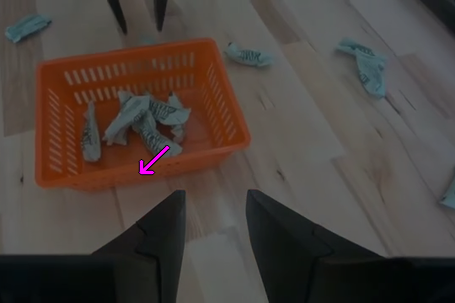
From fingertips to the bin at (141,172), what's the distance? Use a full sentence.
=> Right now, the bin at (141,172) is 10.4 cm from the gripper tips.
